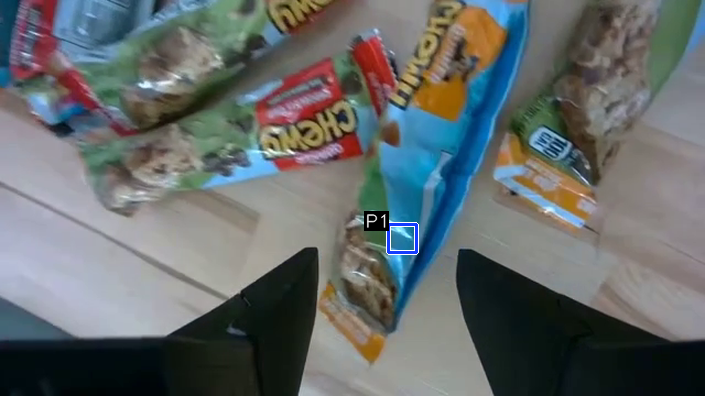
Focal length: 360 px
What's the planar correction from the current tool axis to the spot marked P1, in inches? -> 0.2 to the right, then 0.2 up
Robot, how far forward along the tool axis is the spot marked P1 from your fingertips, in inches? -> 0.4
